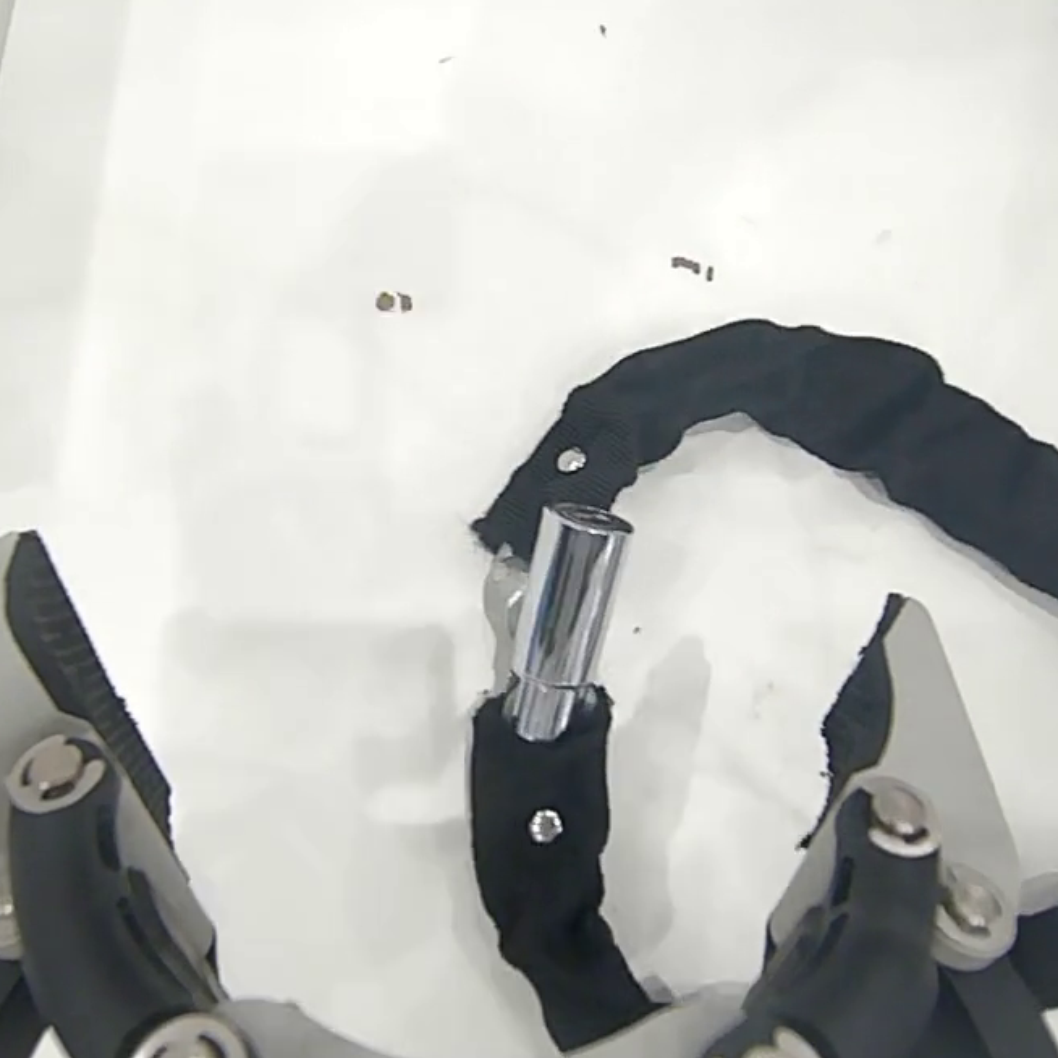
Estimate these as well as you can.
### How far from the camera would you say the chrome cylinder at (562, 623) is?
Approx. 15.5 cm

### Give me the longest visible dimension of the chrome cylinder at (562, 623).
Approx. 4.9 cm

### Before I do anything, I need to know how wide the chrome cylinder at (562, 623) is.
Approx. 1.8 cm

